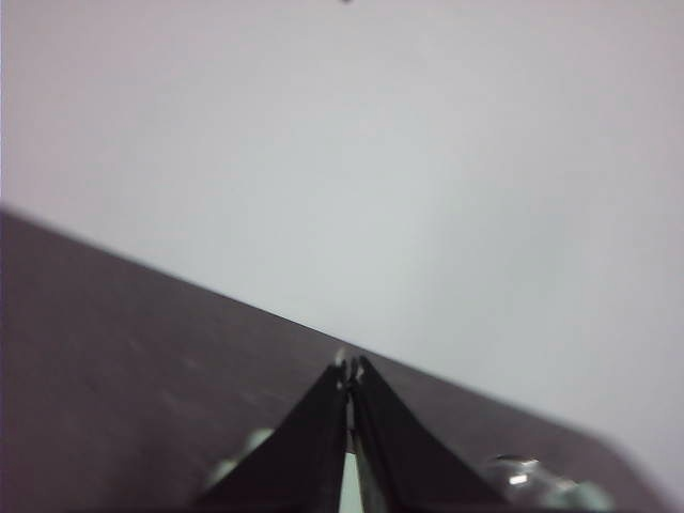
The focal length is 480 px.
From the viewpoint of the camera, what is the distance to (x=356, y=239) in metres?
0.79

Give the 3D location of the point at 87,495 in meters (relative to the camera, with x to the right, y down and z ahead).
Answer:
(-0.210, 0.190, 0.388)

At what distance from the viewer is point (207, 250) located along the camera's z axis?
750 millimetres

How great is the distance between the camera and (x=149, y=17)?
2.011 ft

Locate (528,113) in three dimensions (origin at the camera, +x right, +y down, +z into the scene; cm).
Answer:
(27.5, -22.1, 75.2)

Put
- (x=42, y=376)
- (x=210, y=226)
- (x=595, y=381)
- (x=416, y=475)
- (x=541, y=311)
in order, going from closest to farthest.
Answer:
(x=416, y=475)
(x=42, y=376)
(x=210, y=226)
(x=541, y=311)
(x=595, y=381)

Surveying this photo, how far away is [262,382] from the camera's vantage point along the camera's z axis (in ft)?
2.08

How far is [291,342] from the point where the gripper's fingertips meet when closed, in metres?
0.64

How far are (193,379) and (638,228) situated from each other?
78.1cm

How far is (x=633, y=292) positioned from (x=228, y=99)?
0.80m

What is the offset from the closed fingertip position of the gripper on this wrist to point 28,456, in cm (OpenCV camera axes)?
(-25.8, 13.4, 25.7)

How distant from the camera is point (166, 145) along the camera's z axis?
26.58 inches

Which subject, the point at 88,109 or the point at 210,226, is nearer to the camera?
the point at 88,109

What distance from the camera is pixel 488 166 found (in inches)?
30.55

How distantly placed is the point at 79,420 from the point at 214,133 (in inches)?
15.94

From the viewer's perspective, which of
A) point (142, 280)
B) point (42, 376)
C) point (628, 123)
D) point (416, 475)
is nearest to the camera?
point (416, 475)

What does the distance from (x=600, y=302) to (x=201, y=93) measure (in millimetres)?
786

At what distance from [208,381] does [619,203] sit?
0.72 m

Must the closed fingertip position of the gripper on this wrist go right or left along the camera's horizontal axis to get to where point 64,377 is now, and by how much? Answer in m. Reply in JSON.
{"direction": "left", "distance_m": 0.278}

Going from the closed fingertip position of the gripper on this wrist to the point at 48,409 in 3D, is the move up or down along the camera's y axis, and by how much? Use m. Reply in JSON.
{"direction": "down", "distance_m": 0.110}

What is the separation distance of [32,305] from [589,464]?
0.93 meters

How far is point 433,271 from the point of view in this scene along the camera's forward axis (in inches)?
32.92

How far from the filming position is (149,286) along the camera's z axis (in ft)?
2.24

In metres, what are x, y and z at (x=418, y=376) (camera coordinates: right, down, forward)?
(0.123, 0.217, 0.878)

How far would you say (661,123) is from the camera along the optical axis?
793 millimetres

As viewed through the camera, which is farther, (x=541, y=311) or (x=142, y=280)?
(x=541, y=311)

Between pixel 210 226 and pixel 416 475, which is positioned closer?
pixel 416 475
